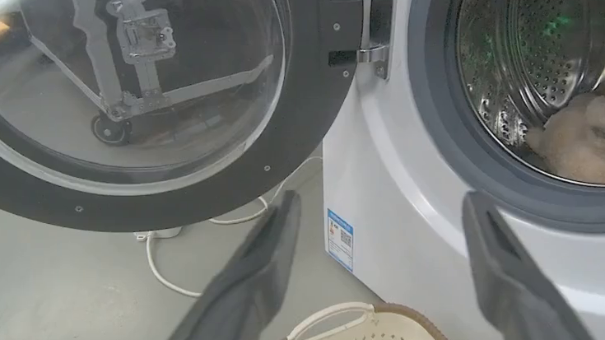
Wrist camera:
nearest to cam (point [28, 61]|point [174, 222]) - point [28, 61]
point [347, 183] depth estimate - 632 millimetres
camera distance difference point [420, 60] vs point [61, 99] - 80 millimetres
